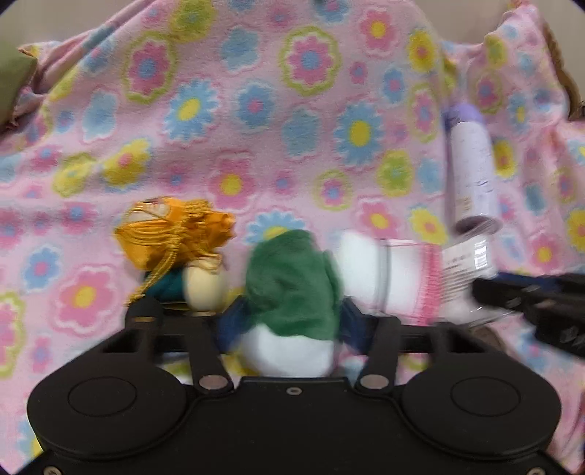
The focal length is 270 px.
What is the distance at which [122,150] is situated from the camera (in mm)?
230

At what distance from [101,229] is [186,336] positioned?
186 mm

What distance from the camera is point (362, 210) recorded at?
292 mm

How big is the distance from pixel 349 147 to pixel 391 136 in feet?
0.188

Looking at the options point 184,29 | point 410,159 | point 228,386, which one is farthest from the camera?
point 410,159

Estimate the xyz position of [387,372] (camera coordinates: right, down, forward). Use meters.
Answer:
(0.024, 0.035, 0.062)

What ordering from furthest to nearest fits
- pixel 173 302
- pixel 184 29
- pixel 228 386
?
pixel 184 29 → pixel 173 302 → pixel 228 386

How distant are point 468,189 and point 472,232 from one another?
55mm

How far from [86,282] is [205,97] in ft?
0.688

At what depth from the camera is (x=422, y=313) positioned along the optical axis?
0.147 m

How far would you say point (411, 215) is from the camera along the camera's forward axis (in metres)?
0.300

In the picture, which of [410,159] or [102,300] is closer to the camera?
[102,300]

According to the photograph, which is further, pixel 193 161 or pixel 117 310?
pixel 193 161

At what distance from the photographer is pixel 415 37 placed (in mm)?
247

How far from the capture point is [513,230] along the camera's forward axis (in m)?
0.294

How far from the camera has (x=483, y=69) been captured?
28.4cm

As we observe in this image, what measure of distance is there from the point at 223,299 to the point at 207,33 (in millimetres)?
264

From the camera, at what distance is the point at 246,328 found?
0.353 feet

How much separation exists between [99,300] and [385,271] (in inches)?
8.00

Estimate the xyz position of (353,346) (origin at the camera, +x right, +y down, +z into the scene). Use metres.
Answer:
(0.023, 0.043, 0.102)

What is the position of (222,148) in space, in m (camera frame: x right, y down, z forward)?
(-0.074, -0.091, 0.257)

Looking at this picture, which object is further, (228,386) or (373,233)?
(373,233)

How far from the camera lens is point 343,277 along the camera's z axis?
0.161 metres
